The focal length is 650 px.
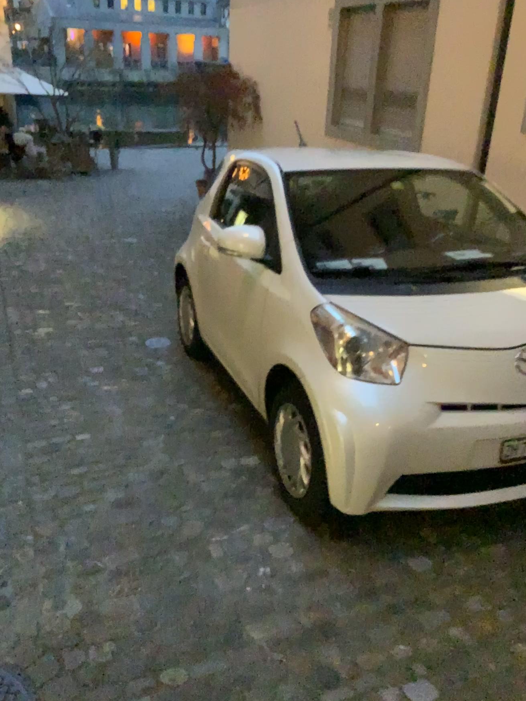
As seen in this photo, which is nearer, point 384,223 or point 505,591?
point 505,591

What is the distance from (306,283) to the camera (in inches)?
108

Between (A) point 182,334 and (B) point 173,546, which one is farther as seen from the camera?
(A) point 182,334

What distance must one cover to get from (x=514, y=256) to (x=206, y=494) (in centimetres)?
189

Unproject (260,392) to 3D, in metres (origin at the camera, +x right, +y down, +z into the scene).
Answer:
(-0.01, 0.21, 3.21)

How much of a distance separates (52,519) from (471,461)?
1753 millimetres

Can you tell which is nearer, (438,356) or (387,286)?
(438,356)

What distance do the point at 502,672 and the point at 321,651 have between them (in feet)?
1.90

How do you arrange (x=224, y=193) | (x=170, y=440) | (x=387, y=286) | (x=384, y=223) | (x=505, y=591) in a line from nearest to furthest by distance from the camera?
(x=505, y=591)
(x=387, y=286)
(x=170, y=440)
(x=224, y=193)
(x=384, y=223)

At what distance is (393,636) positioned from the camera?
2.20m

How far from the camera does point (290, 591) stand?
240cm

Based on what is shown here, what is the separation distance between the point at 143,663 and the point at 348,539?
3.21 ft

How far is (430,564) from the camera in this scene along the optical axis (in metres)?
2.57

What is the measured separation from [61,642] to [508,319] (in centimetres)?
202

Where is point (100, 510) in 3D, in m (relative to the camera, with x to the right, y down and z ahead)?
(-0.70, 0.69, 2.82)

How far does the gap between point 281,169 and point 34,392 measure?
197 cm

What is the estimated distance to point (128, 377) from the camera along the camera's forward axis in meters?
4.16

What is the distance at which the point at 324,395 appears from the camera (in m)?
2.47

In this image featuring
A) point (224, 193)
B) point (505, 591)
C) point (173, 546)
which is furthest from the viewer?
point (224, 193)

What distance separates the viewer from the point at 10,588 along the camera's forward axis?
7.82ft

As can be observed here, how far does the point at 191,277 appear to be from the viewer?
165 inches

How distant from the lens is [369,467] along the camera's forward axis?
242cm

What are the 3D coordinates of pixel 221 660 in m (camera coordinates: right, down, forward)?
(-0.13, 1.00, 2.10)
